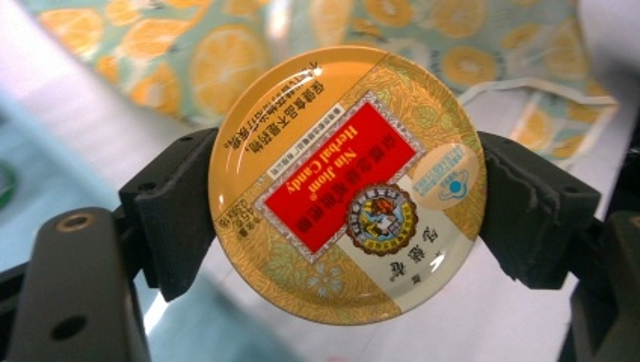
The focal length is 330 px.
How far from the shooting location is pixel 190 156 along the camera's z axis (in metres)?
0.076

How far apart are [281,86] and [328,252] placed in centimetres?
3.8

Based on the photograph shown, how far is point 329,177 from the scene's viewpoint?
7.2 cm

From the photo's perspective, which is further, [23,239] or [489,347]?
[489,347]

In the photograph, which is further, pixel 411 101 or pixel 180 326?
pixel 180 326

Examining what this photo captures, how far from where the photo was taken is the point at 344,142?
0.238ft

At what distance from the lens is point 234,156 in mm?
72

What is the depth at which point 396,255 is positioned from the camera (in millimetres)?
73

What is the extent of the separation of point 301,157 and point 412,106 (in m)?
0.028

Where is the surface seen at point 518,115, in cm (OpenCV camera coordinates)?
(16.9, -5.6, 27.7)

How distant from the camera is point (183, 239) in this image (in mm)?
70

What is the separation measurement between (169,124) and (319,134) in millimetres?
189

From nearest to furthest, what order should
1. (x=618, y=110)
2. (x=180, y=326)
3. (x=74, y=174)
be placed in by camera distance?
(x=180, y=326)
(x=74, y=174)
(x=618, y=110)

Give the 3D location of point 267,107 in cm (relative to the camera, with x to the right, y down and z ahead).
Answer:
(-1.1, -1.6, 7.2)

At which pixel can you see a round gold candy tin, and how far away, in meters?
[346,186], 0.072 meters

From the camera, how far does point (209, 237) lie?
83 millimetres

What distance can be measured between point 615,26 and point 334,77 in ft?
1.443

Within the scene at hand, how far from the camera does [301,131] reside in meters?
0.072
